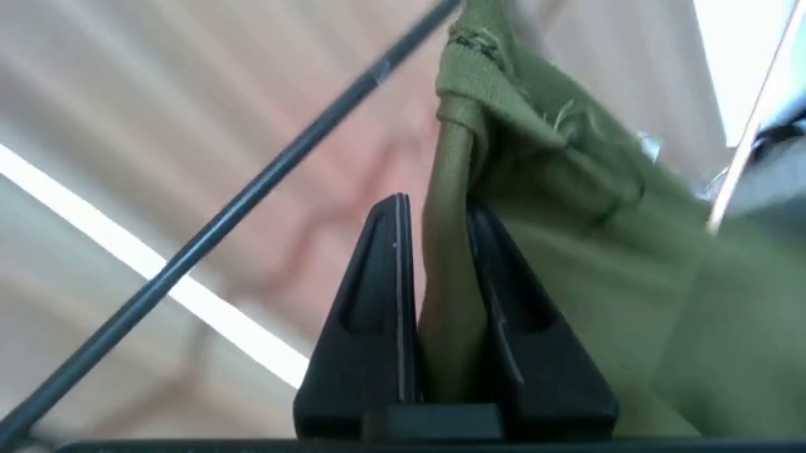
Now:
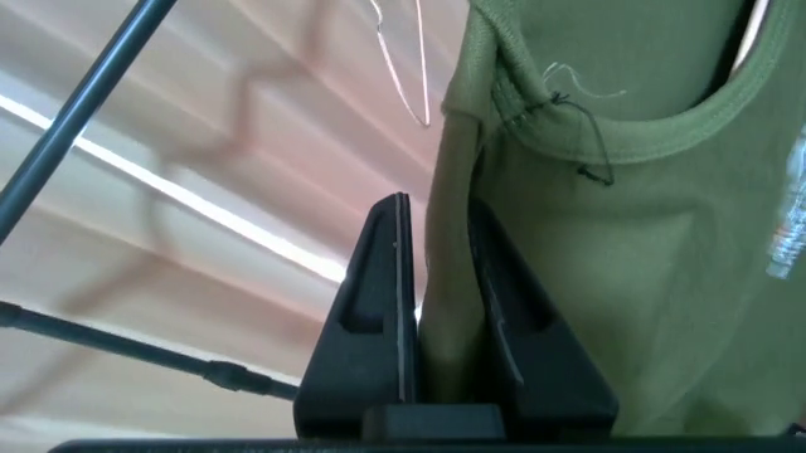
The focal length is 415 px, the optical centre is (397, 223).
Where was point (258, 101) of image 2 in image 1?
[315, 248]
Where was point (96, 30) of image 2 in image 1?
[194, 180]
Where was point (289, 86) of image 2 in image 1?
[343, 234]
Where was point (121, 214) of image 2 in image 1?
[169, 341]
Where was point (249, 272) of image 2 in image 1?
[273, 408]
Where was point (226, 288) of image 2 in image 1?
[244, 423]
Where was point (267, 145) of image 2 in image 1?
[314, 284]
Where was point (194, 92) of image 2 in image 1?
[261, 234]
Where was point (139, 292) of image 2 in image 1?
[162, 422]
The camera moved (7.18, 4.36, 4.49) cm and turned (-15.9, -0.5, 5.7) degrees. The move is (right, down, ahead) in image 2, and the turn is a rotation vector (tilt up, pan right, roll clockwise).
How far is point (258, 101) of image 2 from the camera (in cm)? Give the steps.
In image 1: (315, 248)
Lens distortion: small
Corrected for the turn = (315, 248) rotated by (15.9, 0.5, -5.7) degrees = (314, 140)
Parallax in x = 314 - 258 = 56 px
Pixels from centre = 314 - 397 = -83 px
Depth = (focal length * move right - pixels from centre * move ahead) / parallax = (415 * 7.18 - (-83) * 4.49) / 56 = (2979.7 - (-372.67)) / 56 = 3352.37 / 56 = 59.9 cm
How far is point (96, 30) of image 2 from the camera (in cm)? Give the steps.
In image 1: (194, 180)
Lens distortion: small
Corrected for the turn = (194, 180) rotated by (15.9, 0.5, -5.7) degrees = (176, 80)
Parallax in x = 176 - 96 = 80 px
Pixels from centre = 176 - 397 = -221 px
Depth = (focal length * move right - pixels from centre * move ahead) / parallax = (415 * 7.18 - (-221) * 4.49) / 80 = (2979.7 - (-992.29)) / 80 = 3971.99 / 80 = 49.6 cm
